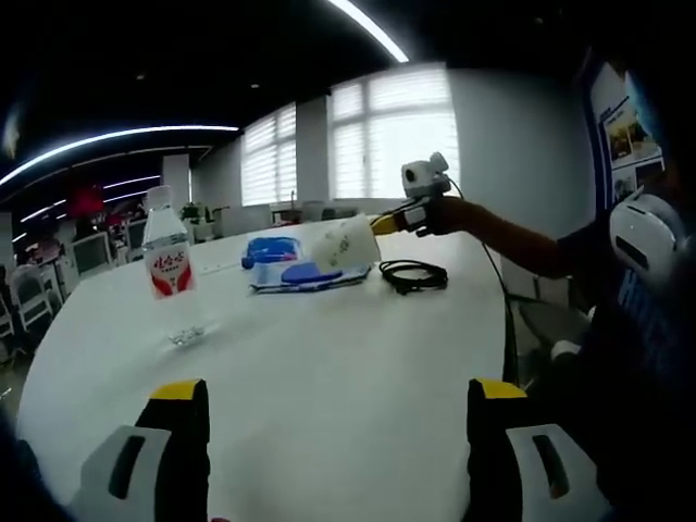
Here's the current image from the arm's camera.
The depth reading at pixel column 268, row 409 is 0.5 ft.
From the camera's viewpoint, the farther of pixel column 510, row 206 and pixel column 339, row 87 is pixel column 339, row 87.
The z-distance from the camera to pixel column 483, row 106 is 4.9 ft.
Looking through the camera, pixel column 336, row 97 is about 8.2 ft away.
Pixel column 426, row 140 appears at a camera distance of 6.7 ft.
